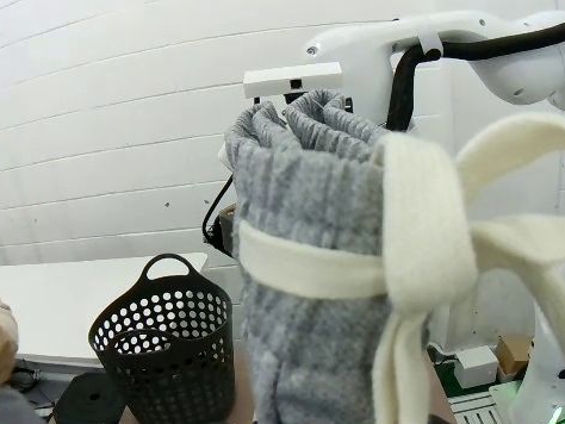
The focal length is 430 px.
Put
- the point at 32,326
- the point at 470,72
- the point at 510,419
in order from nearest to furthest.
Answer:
the point at 510,419 < the point at 32,326 < the point at 470,72

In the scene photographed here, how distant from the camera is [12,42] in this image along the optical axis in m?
1.556

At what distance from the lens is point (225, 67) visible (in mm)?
1606

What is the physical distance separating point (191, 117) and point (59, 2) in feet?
2.626

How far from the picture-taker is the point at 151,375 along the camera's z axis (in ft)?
1.873

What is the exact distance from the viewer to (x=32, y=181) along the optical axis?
1.724 m

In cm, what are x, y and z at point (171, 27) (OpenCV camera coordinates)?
(-43.6, -73.2, 156.4)

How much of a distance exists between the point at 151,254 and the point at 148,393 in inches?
49.77

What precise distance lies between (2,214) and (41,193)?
274 millimetres

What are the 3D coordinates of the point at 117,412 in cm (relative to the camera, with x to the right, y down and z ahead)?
(-47.1, 56.8, 107.3)

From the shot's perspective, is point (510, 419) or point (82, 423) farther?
point (82, 423)

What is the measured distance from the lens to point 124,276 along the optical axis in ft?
4.177

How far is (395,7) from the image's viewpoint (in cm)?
153.3

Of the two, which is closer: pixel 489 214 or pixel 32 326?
pixel 32 326

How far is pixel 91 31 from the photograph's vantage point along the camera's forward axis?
5.118 ft

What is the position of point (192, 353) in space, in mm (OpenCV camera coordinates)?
(-129, 202, 585)

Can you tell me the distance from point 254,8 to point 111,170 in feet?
2.882

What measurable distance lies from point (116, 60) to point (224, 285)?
1.073 metres

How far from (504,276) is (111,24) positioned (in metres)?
1.985

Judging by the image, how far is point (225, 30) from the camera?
5.147 feet

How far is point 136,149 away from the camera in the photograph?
1.684 m

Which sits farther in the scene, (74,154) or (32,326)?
(74,154)

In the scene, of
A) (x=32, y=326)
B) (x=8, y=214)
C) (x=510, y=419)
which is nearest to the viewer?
(x=510, y=419)
